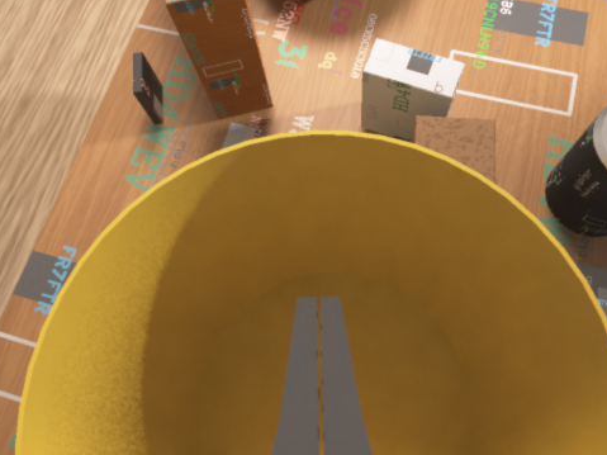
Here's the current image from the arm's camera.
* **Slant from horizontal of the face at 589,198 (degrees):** 90 deg
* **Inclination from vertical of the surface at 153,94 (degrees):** 0 deg
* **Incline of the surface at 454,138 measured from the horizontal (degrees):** 0 deg
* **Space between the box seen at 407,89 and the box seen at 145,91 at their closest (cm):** 18.8 centimetres
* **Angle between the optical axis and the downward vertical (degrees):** 19 deg
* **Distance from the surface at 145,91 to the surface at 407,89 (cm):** 22.7 centimetres
